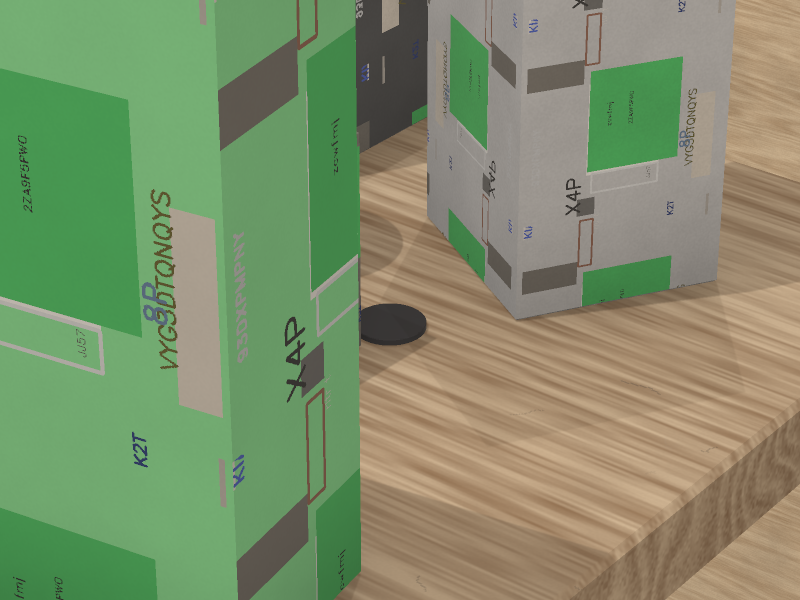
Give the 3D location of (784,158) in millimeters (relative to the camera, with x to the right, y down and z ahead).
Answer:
(186, -69, 1241)

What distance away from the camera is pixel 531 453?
2.215ft

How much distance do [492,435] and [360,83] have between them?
0.174m

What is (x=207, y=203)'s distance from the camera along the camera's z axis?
525mm

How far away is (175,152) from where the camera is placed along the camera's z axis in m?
0.523

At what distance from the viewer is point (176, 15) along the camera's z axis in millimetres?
508

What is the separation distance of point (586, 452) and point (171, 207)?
0.184 metres

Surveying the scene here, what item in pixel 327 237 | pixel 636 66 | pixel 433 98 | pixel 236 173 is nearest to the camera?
pixel 236 173

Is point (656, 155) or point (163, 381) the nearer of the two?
point (163, 381)

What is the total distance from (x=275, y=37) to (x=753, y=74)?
735 millimetres

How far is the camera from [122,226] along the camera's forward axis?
54.0cm

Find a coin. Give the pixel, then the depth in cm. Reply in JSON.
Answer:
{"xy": [392, 324], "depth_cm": 73.0}

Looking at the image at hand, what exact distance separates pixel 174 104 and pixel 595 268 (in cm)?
24.3

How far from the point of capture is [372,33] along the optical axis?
81.4 cm

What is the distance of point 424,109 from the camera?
0.850 metres

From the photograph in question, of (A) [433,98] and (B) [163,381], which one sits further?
(A) [433,98]

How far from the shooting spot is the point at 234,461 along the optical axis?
555mm

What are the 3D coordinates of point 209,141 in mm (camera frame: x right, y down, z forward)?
(-39, -32, 518)
